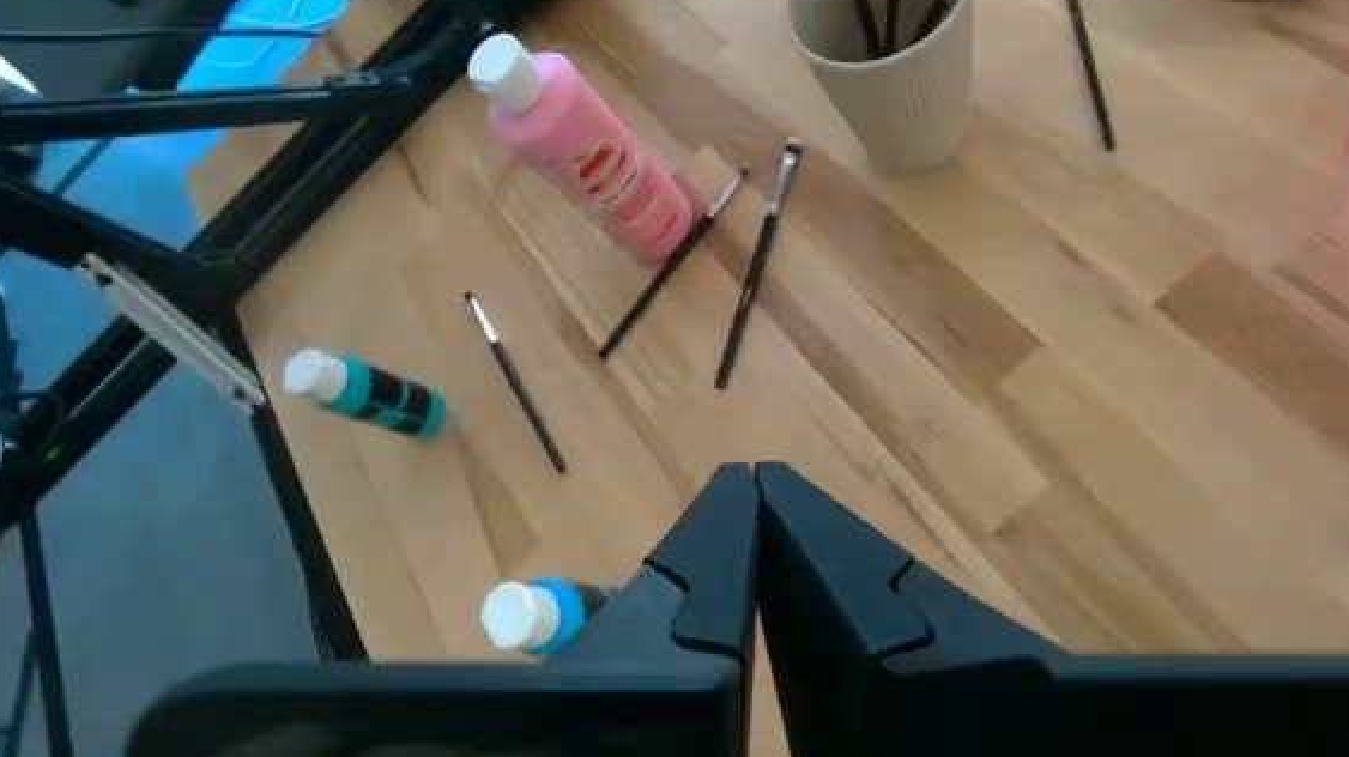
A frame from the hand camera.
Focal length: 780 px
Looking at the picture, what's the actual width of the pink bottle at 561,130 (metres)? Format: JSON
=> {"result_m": 0.042}
